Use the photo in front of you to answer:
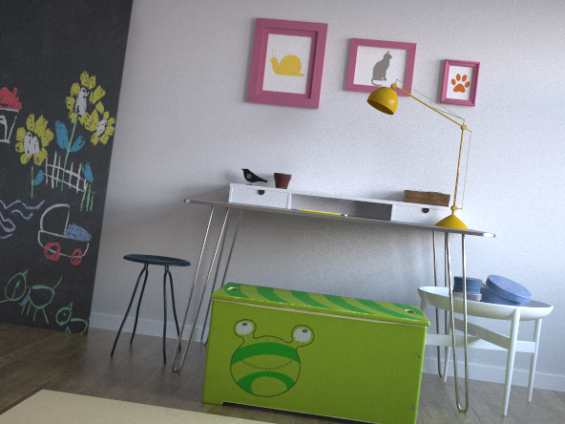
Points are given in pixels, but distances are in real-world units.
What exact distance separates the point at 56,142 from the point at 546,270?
2584 mm

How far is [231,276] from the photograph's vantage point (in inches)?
175

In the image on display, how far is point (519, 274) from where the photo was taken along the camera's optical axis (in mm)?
4333

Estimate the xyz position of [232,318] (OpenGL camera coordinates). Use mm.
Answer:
(-189, -400, -3172)

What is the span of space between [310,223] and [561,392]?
4.89ft

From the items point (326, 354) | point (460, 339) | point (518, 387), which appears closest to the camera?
point (326, 354)

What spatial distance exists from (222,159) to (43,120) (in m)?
0.97

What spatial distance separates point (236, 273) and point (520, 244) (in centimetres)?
145

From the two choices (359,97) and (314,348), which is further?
(359,97)

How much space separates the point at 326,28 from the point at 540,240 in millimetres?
1520

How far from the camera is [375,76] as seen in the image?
4.37 meters

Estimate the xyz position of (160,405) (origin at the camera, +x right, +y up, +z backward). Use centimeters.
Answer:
(-45, -71, -308)

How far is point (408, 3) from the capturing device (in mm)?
4357

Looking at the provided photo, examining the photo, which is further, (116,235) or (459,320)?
(116,235)

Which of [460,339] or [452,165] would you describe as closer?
[460,339]

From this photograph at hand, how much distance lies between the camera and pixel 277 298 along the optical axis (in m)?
3.26

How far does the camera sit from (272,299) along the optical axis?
3213 mm

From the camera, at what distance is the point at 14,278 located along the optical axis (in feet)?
14.2

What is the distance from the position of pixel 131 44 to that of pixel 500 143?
198cm

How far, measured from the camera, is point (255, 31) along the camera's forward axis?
4.40 m

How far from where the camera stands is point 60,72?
4396 mm

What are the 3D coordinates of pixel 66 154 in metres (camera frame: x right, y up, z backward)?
(-1.13, 0.30, -4.35)

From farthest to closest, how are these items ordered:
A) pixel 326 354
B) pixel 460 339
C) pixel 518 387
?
pixel 518 387, pixel 460 339, pixel 326 354
